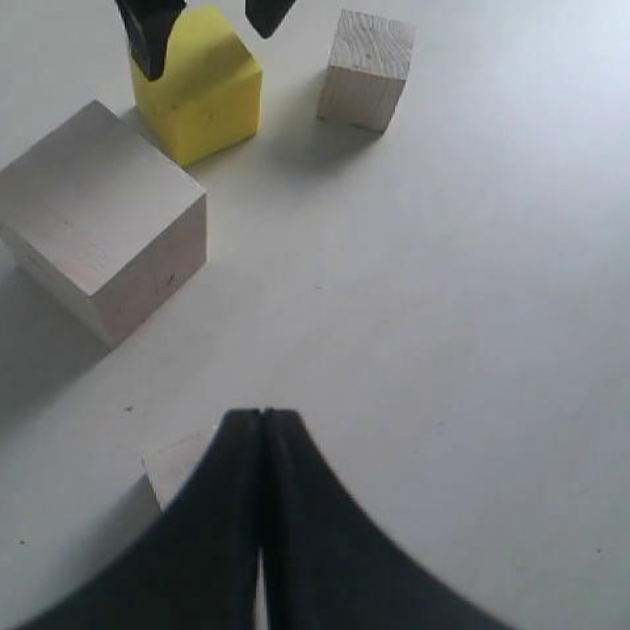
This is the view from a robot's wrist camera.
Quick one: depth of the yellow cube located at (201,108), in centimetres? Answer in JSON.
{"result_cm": 37.7}
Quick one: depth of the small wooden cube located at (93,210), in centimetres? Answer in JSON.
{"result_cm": 31.1}
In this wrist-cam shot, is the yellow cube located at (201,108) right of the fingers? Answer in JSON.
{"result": false}
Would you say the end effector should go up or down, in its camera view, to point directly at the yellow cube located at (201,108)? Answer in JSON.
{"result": "up"}
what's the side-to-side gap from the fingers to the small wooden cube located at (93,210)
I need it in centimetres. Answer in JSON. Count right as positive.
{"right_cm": -8.2}
